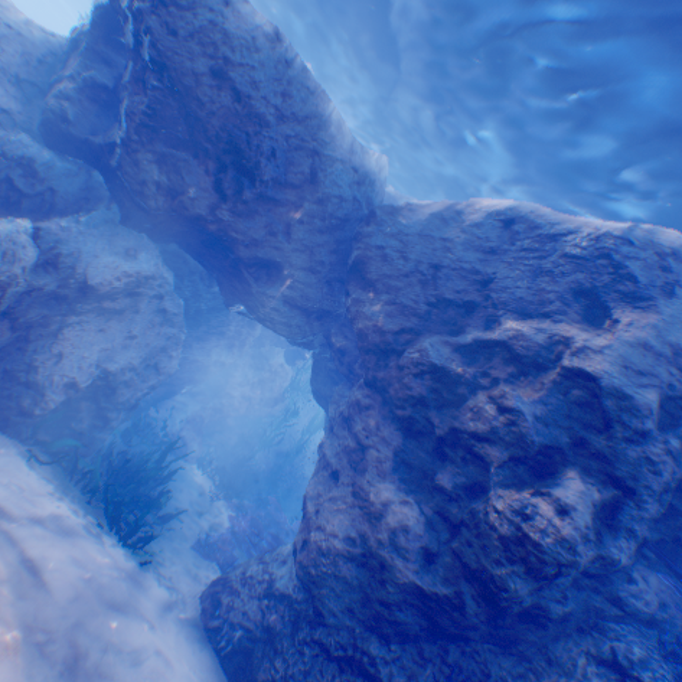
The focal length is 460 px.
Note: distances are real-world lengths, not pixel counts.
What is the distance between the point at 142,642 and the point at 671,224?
12.6 meters

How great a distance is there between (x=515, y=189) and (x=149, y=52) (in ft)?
36.9

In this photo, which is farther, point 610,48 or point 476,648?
point 610,48

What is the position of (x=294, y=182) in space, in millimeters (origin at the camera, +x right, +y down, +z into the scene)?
(-765, -2616, 7373)

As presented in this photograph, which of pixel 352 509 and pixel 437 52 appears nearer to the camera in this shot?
pixel 352 509

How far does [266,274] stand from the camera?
27.8 feet

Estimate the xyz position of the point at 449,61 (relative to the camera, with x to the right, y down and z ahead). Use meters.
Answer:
(2.68, -6.98, 11.13)

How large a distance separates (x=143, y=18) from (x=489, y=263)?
6166 millimetres

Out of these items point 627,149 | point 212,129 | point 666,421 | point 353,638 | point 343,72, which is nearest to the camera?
point 666,421

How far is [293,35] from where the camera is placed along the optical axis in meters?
15.8

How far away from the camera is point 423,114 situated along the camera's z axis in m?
14.1

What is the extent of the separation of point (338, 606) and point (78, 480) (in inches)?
198

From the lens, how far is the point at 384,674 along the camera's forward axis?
231 inches

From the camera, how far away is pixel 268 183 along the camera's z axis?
720cm

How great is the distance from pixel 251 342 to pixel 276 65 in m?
8.44

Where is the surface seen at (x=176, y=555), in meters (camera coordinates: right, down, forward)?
(-3.22, 4.16, 9.19)

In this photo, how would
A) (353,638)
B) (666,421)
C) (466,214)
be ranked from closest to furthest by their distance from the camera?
(666,421), (353,638), (466,214)

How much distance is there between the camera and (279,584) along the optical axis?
7551mm

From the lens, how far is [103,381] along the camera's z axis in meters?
8.31

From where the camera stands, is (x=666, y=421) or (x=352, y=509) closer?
(x=666, y=421)

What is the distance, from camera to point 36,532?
18.1 ft

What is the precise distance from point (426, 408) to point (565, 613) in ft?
9.25

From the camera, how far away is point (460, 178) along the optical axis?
15962mm
